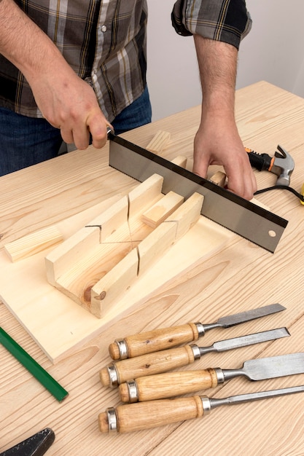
Input: How much larger is the depth of the hand saw @ (192, 183) than that of the chisel @ (177, 357)? Give it in inches.
Output: 7.3
Input: How much larger is the depth of point (175, 136) than that of point (184, 336)? Give it in inches.
Output: 15.7
Input: Let me know the depth of the claw hammer. Give it in inches.
Output: 47.0
Input: Let me know the depth of point (258, 137). Give it in inches.
Output: 51.0
Input: What's the length of the vector from the claw hammer @ (274, 164) to the hand saw @ (192, 183)? Give it in inches.
Output: 9.2
Input: What's the camera's distance to point (224, 103)? Give it in inches.
Output: 45.8
Input: Distance from the chisel @ (177, 357) to point (175, 136)? Give it in inches.
Output: 21.5
Input: Between point (184, 336) and point (224, 103), how far is it? Give it in inches.
Output: 18.9
